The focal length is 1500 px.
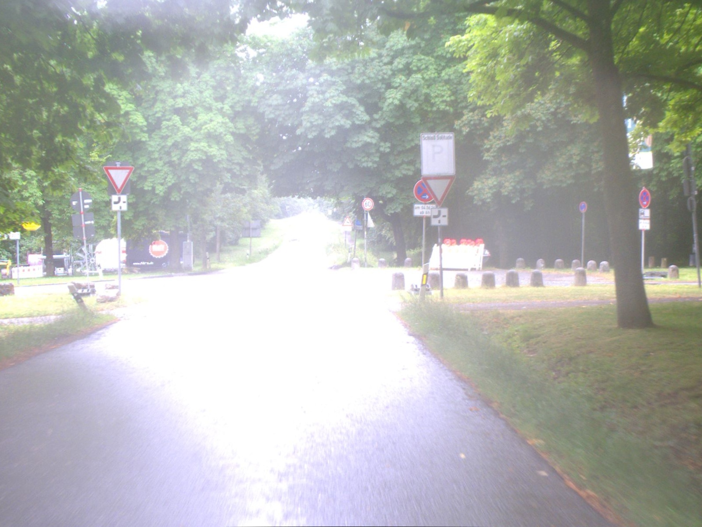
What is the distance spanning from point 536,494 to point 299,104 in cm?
6582

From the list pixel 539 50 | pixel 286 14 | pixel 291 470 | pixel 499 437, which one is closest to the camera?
pixel 291 470

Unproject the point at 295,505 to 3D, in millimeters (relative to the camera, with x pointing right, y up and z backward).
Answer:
(-315, -1370, -8581)

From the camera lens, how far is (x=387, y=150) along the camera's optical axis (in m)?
72.5

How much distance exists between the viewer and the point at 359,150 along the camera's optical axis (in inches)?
2935

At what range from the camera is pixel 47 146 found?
2969 cm

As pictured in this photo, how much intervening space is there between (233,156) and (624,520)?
64448mm

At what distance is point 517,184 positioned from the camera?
70.1m

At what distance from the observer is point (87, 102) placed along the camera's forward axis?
94.6 feet

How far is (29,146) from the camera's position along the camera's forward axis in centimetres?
2976

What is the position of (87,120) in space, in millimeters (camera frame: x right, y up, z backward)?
(-4913, 2632, -27951)

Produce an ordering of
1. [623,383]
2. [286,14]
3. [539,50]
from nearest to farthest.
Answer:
[623,383]
[286,14]
[539,50]

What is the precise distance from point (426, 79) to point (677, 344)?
163 feet

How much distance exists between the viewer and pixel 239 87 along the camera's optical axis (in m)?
76.5

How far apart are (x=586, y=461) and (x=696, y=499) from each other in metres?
1.19

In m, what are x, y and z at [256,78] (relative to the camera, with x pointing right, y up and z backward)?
(-4.77, 9.30, -76.02)

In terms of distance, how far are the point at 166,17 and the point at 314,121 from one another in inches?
2031

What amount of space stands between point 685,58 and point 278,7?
14.3 m

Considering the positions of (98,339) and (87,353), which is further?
(98,339)

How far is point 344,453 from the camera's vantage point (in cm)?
1073

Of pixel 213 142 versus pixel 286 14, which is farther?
pixel 213 142

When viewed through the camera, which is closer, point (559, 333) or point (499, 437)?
point (499, 437)

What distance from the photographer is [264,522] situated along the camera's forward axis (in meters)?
8.04
